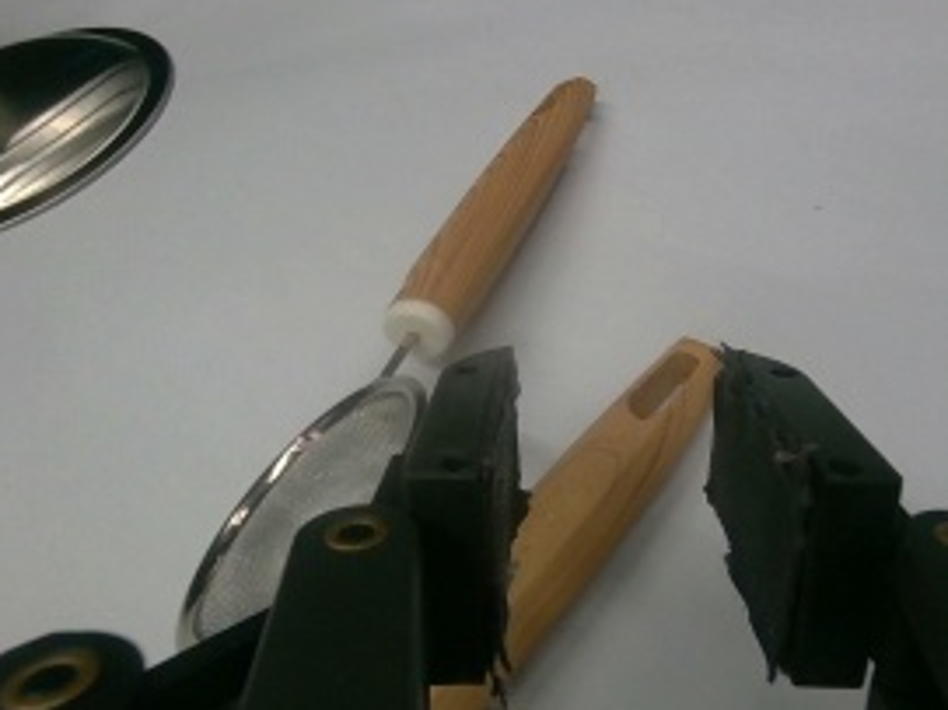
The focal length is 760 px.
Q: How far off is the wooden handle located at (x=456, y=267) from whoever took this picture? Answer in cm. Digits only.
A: 19.1
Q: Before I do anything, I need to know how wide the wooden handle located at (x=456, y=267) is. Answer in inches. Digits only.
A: 0.8
